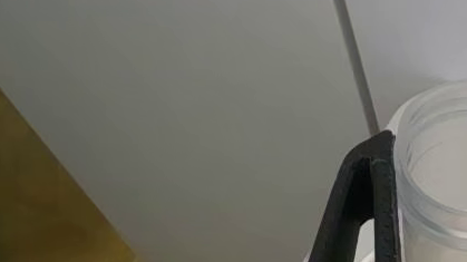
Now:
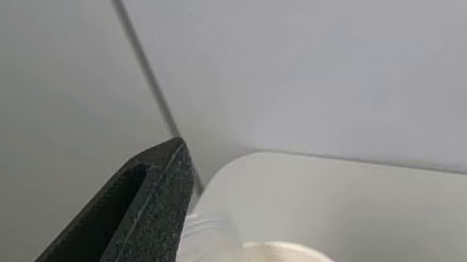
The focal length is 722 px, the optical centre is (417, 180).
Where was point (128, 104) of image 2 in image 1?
[305, 15]
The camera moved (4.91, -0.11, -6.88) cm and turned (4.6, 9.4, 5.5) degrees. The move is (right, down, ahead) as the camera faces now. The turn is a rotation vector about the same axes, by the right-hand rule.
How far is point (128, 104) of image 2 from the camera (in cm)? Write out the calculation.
Match in image 1: (305, 15)
Lens distortion: small
With the camera's turn undone = (305, 15) rotated by (-4.6, -9.4, -5.5) degrees = (169, 87)
Disparity in x = 169 − 128 = 41 px
Pixels from centre = 169 − 417 = -248 px
Depth = (focal length × move right − pixels from centre × move ahead) ÷ disparity = (722 × 4.91 − (-248) × (-6.88)) ÷ 41 = (3545.02 − 1706.24) ÷ 41 = 1838.78 ÷ 41 = 44.8 cm
